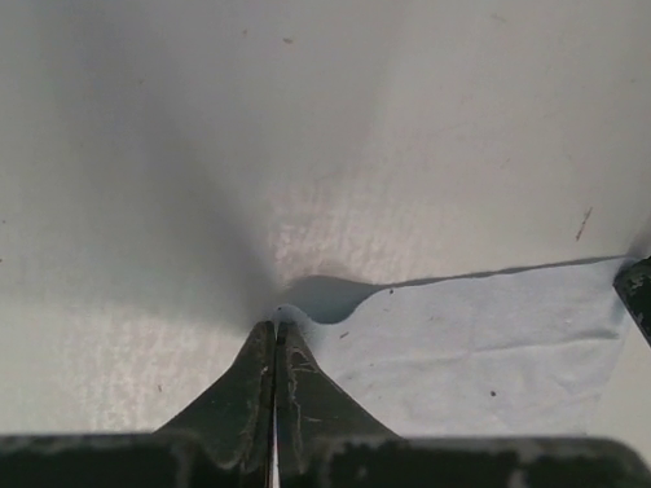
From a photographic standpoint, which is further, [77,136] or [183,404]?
[183,404]

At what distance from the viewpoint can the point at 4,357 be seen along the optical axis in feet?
0.432

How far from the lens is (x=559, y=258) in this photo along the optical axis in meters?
0.168

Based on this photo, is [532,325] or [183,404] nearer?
[183,404]

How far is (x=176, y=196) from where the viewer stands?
0.401 ft

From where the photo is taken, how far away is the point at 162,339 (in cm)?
14.3

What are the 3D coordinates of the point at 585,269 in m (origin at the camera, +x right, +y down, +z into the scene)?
(0.078, 0.008, 0.174)

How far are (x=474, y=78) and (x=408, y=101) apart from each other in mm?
16

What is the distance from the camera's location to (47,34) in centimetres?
9.8

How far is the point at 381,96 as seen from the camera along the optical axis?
12.4cm

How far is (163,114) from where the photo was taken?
0.112m

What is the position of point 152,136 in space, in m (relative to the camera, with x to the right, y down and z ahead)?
(-0.036, -0.022, 0.114)

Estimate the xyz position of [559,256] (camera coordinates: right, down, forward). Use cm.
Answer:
(6.8, 0.4, 16.8)

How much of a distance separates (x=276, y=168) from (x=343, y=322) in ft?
0.174

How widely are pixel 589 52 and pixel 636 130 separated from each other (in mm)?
29

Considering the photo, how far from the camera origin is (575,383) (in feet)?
0.677

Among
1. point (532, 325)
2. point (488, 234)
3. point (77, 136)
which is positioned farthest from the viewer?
point (532, 325)

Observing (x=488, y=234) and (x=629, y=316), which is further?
(x=629, y=316)

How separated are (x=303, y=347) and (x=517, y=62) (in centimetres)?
8.0

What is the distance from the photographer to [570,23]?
128 millimetres

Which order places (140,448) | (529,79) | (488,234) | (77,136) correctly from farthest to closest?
(488,234) > (529,79) > (77,136) > (140,448)

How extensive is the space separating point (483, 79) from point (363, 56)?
3.0cm
